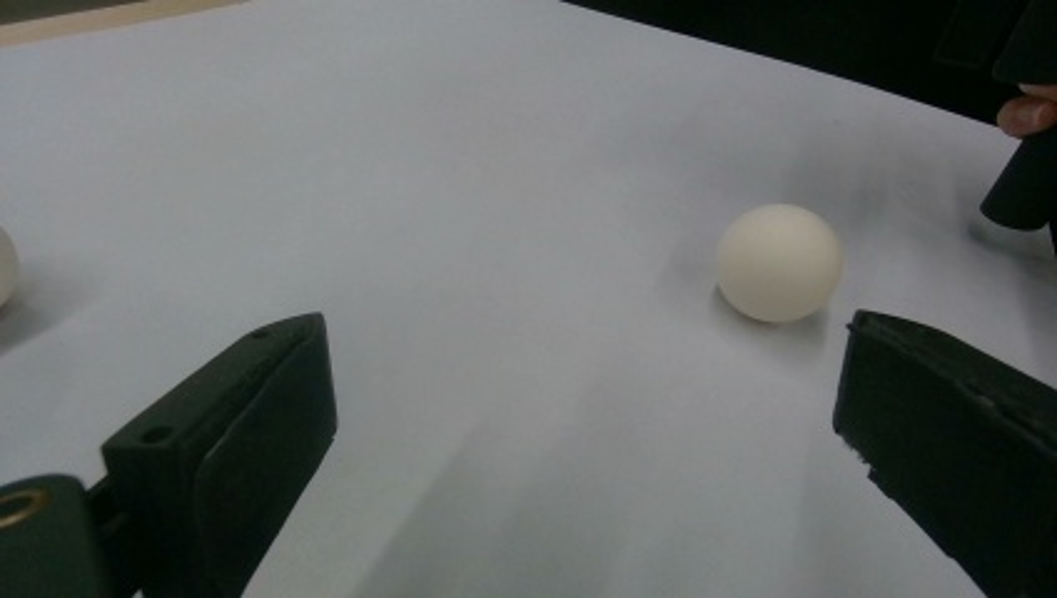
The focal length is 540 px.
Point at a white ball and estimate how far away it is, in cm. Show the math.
Position in the image: (779, 245)
Endpoints: (780, 205), (780, 322)
Size in the image = 322 - 205 = 117 px
Actual size ≈ 3.8 cm
Depth = focal length × actual size / size in the image = 540 × 3.8 / 117 = 17.5 cm
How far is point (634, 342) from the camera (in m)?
0.181
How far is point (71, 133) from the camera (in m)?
0.233
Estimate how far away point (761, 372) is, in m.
0.178
